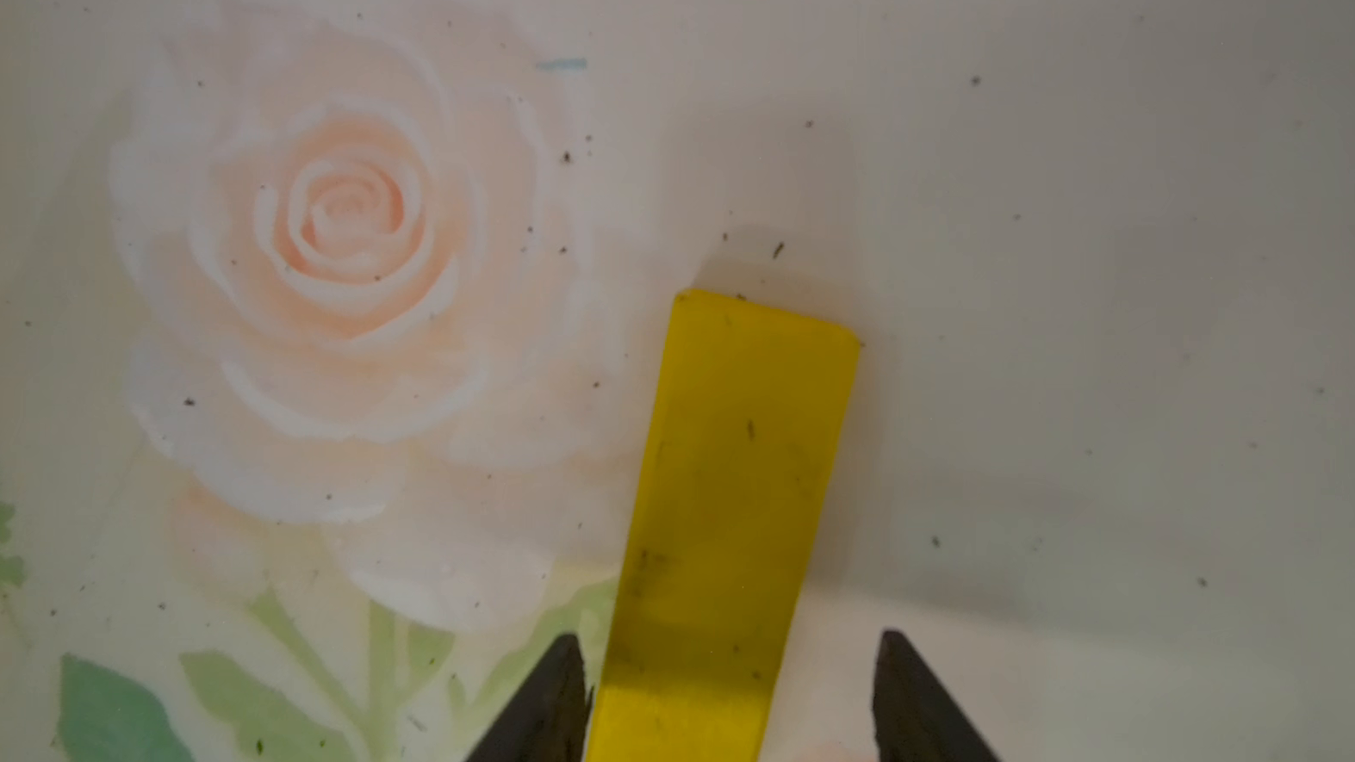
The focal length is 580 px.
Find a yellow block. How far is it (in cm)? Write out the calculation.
Location: (756, 367)
Edges: (627, 549), (800, 586)
Span in pixels = sqrt((800 - 627)**2 + (586 - 549)**2) = 177 px
Actual span ~ 3.1 cm
Distance from the camera = focal length * actual span / span in pixels = 580 * 3.1 / 177 = 10.2 cm
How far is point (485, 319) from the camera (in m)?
0.11
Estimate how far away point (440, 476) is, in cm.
11.7
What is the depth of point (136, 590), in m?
0.13
